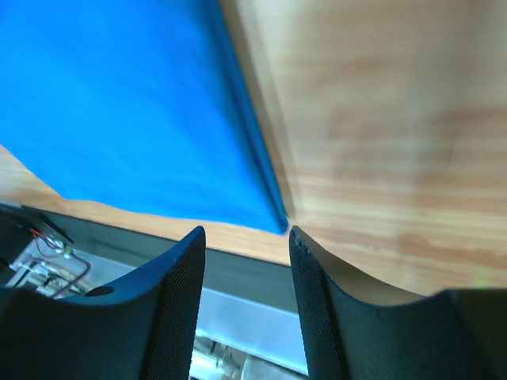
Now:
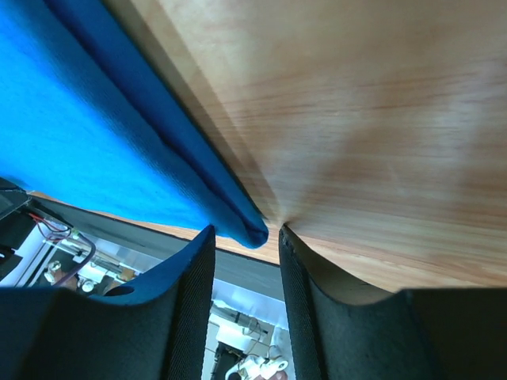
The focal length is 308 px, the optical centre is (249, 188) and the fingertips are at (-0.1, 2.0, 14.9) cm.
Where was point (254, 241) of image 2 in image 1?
[277, 230]
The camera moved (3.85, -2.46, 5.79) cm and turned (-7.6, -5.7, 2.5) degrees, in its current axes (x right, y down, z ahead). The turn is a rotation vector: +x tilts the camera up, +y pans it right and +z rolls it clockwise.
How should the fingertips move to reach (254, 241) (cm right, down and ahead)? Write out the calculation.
In image 1: (277, 230)
Lens distortion: small
Corrected for the turn = (277, 230) rotated by (7.6, 5.7, -2.5) degrees = (309, 187)
Disparity in x = 309 - 254 = 55 px
Pixels from centre = 309 - 249 = 60 px
Depth = (focal length * move right - pixels from centre * move ahead) / disparity = (308 * 3.85 - 60 * 5.79) / 55 = (1185.8 - 347.4) / 55 = 838.4 / 55 = 15.2 cm
Right of the camera = (x - centre x) * depth / focal length = (254 - 249) * 15.2 / 308 = 0.2 cm
Down from the camera = (y - centre y) * depth / focal length = (241 - 188) * 15.2 / 308 = 2.6 cm
Offset = (right, down, depth) - fingertips = (0.2, 2.6, 15.2) - (-0.1, 2.0, 14.9) = (0.3, 0.6, 0.3) cm
Would the fingertips close on that exact spot? yes
